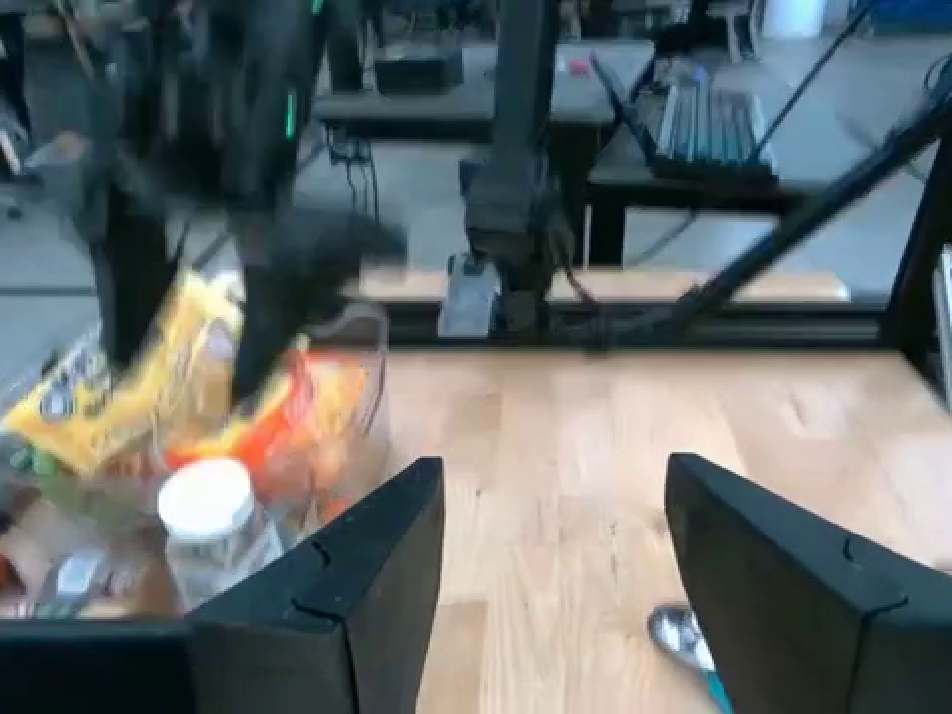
Input: In image space from the wrist cam, does the gripper go up or down toward the seasoning jar near [223, 544]?
Output: down
Input: gripper to the seasoning jar near [223, 544]: go left or go right?
Output: left
Input: Is the seasoning jar near [223, 544] still farther away than 10 centimetres along the line the tool tip is pointing?
Output: yes
